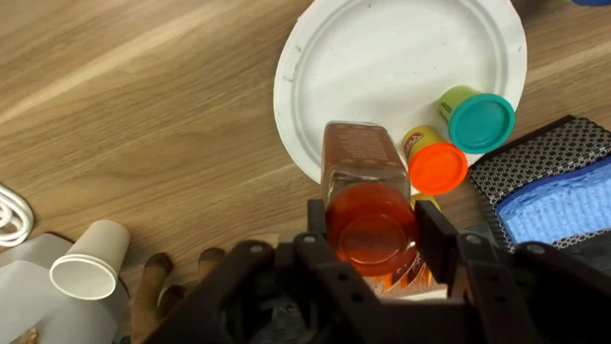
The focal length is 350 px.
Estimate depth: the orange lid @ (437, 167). 308 millimeters
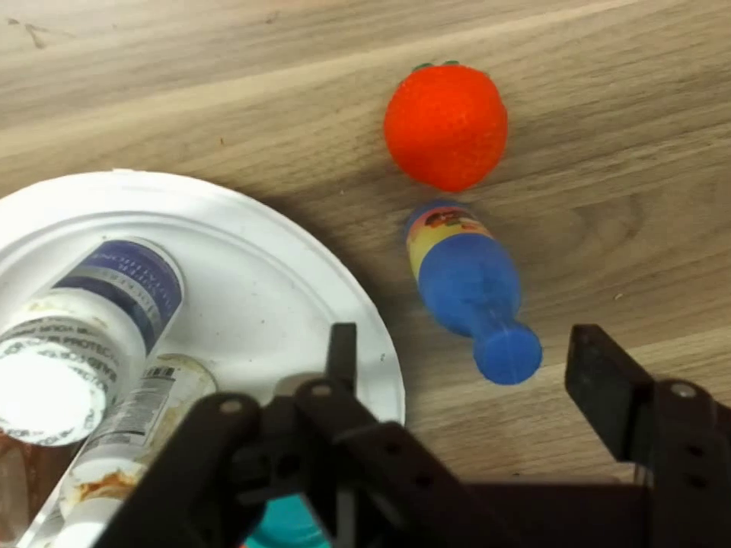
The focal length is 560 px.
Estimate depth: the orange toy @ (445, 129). 187 millimeters
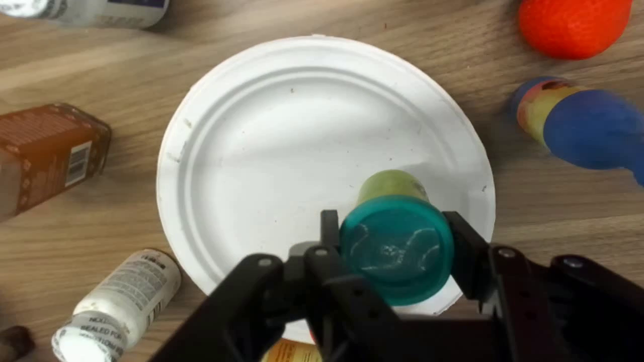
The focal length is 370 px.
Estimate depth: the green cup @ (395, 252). 160 millimeters
